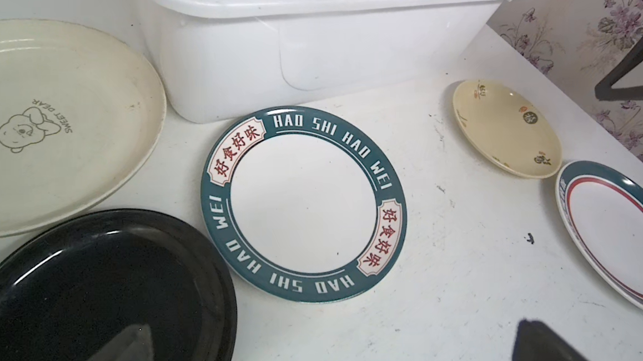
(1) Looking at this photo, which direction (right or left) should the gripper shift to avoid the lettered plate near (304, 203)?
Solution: Right
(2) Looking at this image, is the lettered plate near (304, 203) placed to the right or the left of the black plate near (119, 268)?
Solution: Right
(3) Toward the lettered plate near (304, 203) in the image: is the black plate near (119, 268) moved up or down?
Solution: Up
